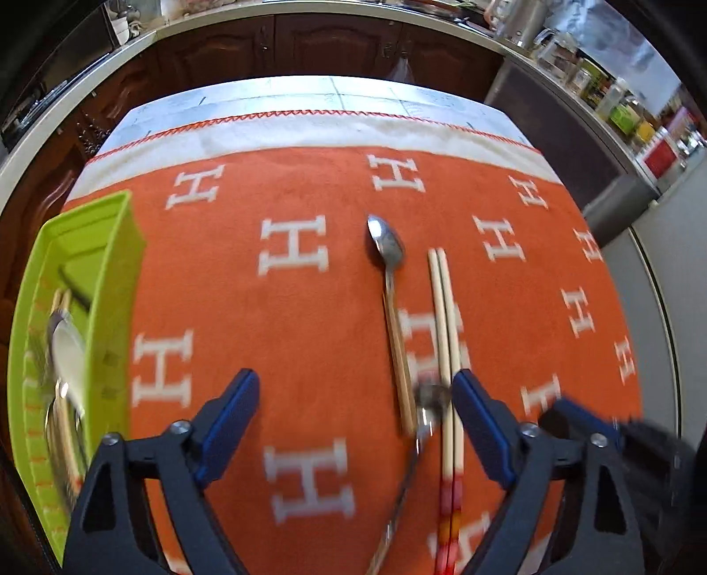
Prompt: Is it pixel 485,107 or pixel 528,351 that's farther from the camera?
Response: Pixel 485,107.

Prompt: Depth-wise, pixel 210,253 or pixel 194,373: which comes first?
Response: Pixel 194,373.

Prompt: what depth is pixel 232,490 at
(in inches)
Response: 4.5in.

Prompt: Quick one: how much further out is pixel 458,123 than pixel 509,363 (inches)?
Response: 5.1in.

